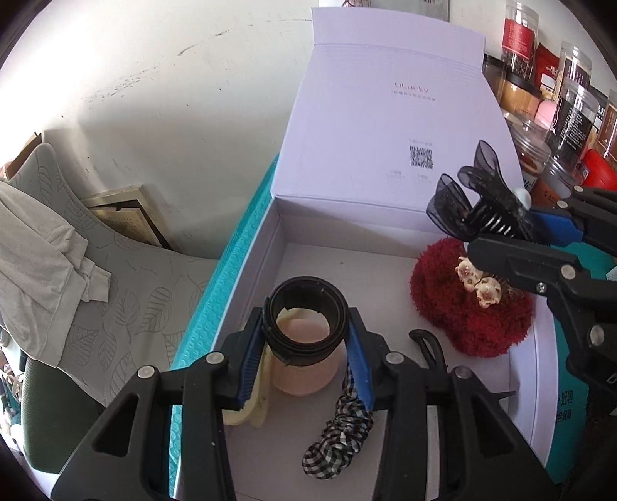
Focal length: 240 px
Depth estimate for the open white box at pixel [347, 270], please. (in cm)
19.7 cm.
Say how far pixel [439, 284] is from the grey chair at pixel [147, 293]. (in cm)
65.4 cm.
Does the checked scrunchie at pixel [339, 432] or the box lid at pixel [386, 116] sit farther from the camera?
The box lid.
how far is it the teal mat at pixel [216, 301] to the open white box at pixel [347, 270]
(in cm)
11.5 cm.
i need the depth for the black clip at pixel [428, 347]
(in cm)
15.0 cm.
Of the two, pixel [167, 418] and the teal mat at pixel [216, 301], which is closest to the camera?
Pixel [167, 418].
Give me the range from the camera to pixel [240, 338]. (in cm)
9.3 cm.
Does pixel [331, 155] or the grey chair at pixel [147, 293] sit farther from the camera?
The grey chair at pixel [147, 293].
